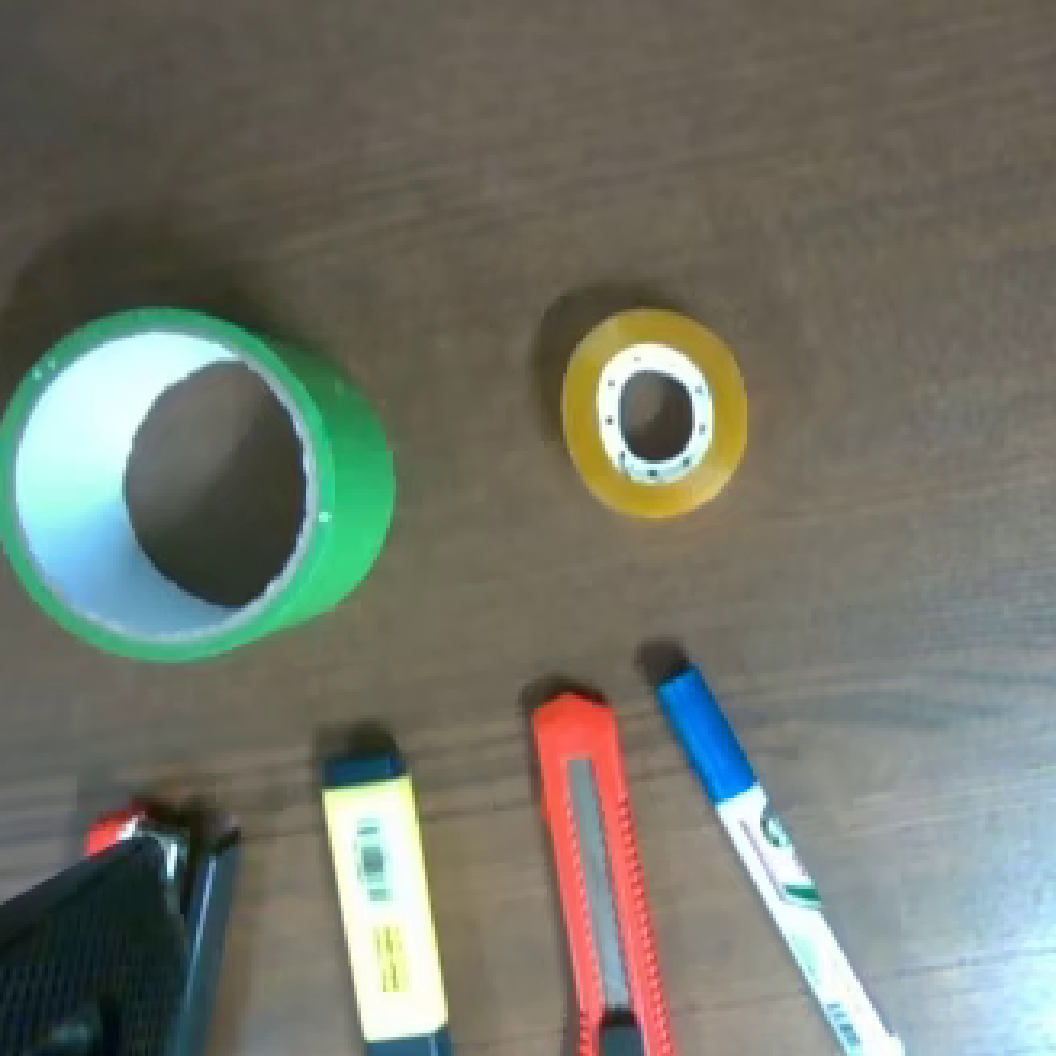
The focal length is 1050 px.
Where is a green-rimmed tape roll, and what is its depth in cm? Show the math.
Pixel: (98, 381)
Edges: (124, 656), (250, 335)
Size in pixels = √((250 - 124)² + (656 - 335)²) = 345 px
Actual size ≈ 8.8 cm
Depth = focal length × actual size / size in pixels = 1050 × 8.8 / 345 = 26.8 cm
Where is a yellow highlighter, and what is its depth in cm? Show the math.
Pixel: (368, 803)
Edges: (346, 933), (428, 920)
Size in pixels = √((428 - 346)² + (933 - 920)²) = 83 px
Actual size ≈ 2.4 cm
Depth = focal length × actual size / size in pixels = 1050 × 2.4 / 83 = 30.4 cm
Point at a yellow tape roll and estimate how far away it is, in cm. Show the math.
Pixel: (648, 339)
Edges: (653, 310), (653, 516)
Size in pixels = 516 - 310 = 206 px
Actual size ≈ 5.7 cm
Depth = focal length × actual size / size in pixels = 1050 × 5.7 / 206 = 29.1 cm
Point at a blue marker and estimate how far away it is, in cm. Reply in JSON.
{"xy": [700, 722], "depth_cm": 30.0}
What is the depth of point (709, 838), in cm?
31.3
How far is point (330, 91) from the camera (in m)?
0.309
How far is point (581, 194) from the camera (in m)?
0.308
